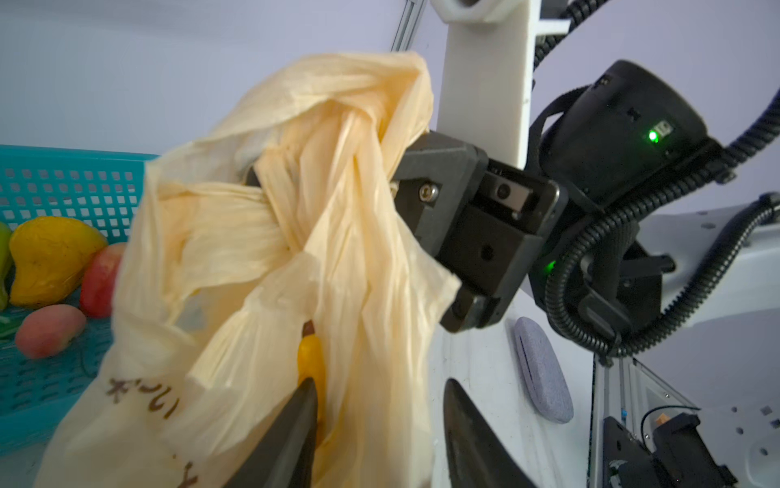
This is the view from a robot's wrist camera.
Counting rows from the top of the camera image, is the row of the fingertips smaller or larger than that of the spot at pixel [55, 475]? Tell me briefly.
The row number is smaller for the fingertips.
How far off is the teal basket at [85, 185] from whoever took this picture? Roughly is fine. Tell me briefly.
The depth of the teal basket is 29 cm.
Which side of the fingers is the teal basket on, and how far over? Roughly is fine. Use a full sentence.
The off-center distance of the teal basket from the gripper centerline is 32 cm to the left.
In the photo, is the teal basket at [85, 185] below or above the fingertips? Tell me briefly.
In the photo, the teal basket at [85, 185] is above the fingertips.
